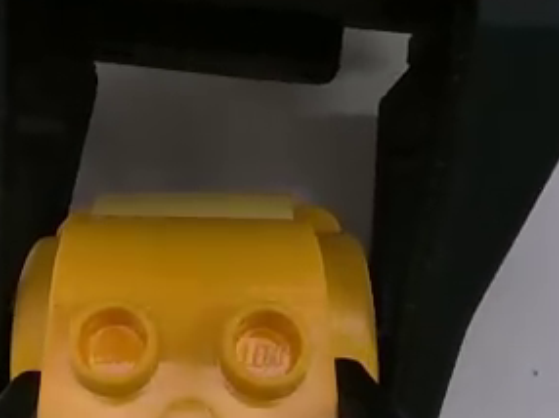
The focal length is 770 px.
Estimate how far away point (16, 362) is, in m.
0.096
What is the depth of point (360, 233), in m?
0.150
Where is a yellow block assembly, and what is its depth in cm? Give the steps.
Position in the image: (186, 327)
Opposite edges: (40, 396), (335, 396)
Apparent size = 335 - 40 = 295 px
Actual size ≈ 3.2 cm
Depth = focal length · actual size / apparent size = 770 · 3.2 / 295 = 8.4 cm
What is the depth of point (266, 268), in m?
0.092
